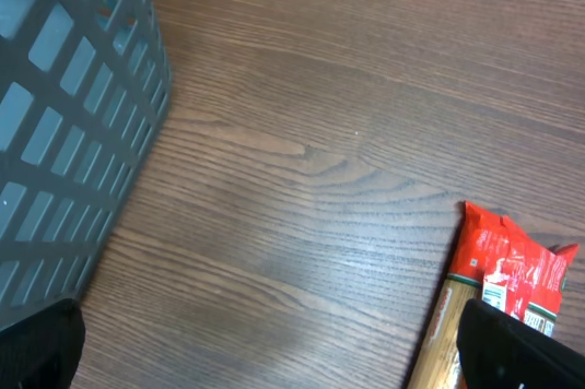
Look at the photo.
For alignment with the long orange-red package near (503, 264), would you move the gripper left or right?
right

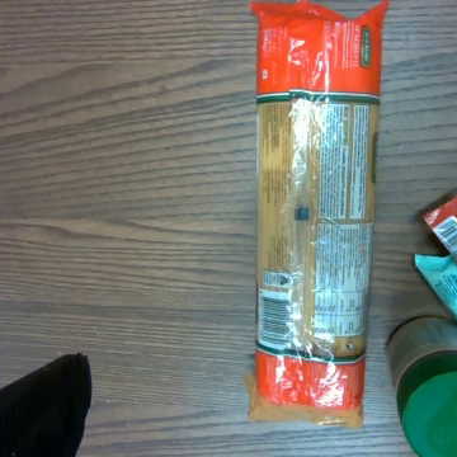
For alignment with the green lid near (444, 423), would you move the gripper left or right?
right

